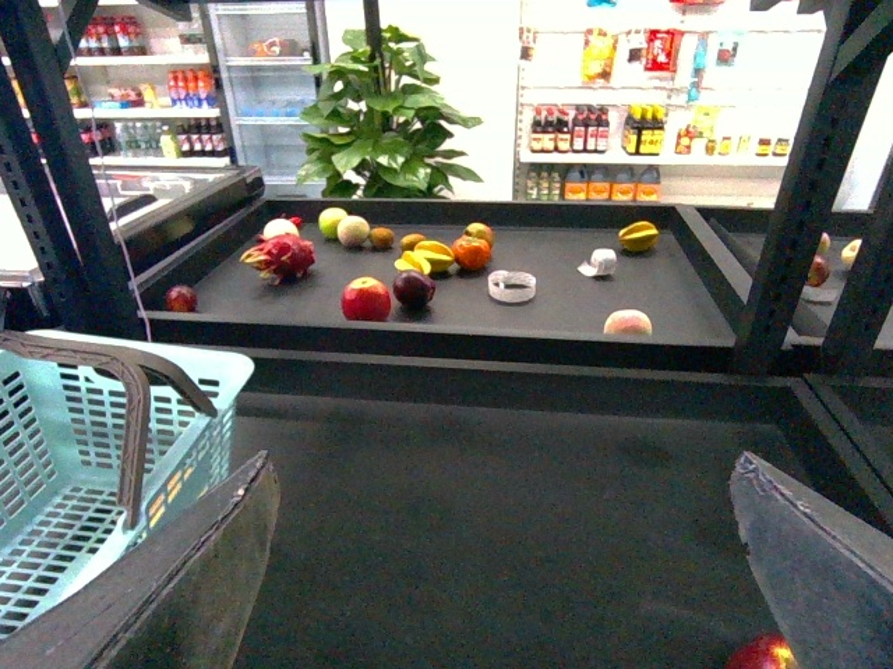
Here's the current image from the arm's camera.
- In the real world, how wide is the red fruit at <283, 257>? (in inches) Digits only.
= 3.6
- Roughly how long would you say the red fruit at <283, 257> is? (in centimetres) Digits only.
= 13.2
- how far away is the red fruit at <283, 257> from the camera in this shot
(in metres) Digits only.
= 1.157
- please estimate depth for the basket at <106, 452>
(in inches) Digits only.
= 26.4
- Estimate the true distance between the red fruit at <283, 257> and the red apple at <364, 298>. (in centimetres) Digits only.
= 26.5
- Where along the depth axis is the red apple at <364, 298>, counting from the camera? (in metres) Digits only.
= 1.004
